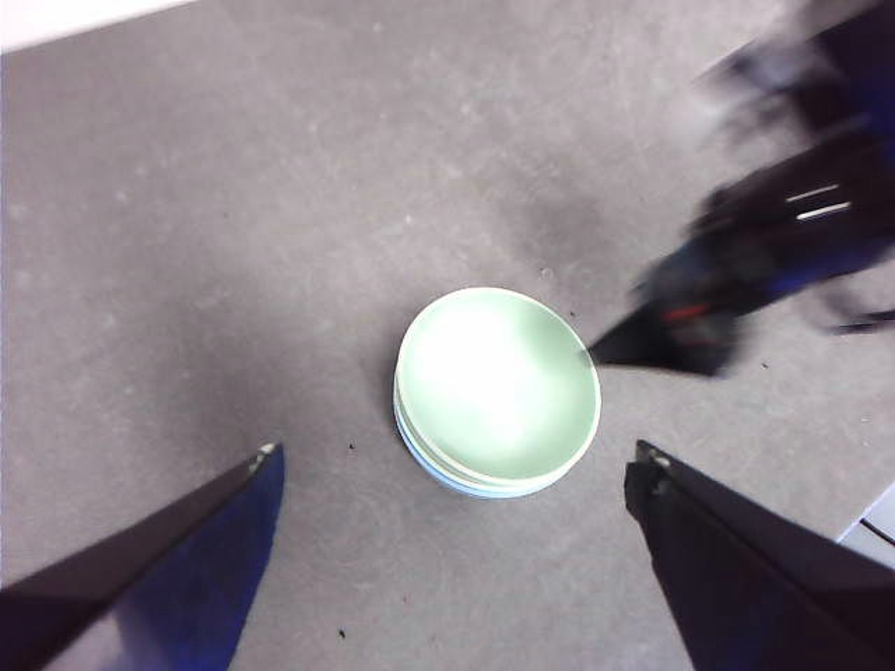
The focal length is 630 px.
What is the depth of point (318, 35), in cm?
70.0
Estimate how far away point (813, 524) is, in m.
0.47
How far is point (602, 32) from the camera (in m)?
0.76
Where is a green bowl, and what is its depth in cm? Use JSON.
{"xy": [495, 378], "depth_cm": 49.7}
